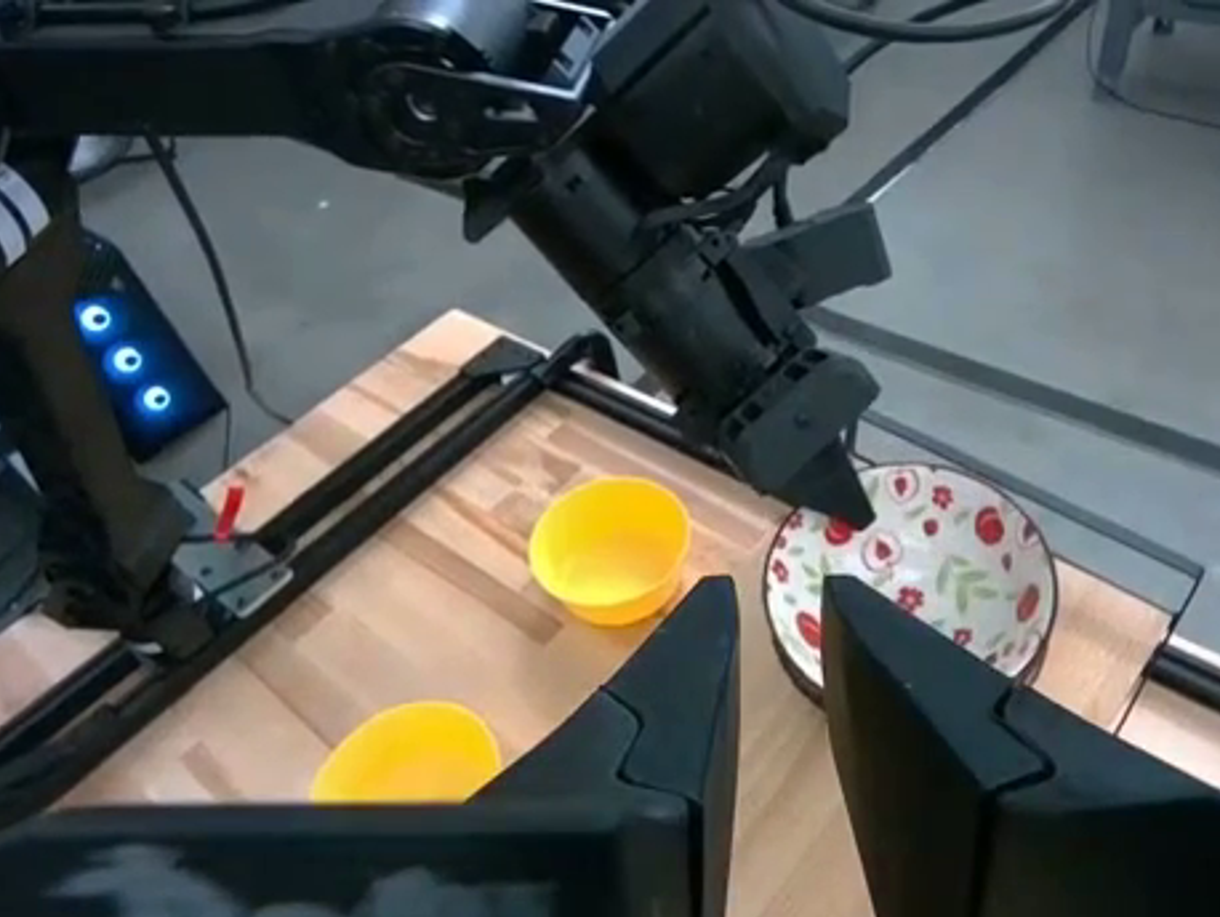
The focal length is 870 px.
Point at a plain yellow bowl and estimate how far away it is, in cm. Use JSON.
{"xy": [608, 542], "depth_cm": 67.7}
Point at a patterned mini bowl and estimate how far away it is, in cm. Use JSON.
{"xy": [952, 550], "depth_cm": 40.8}
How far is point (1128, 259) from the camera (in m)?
2.36
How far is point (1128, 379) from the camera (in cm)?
205.1
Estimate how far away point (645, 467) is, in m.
0.75
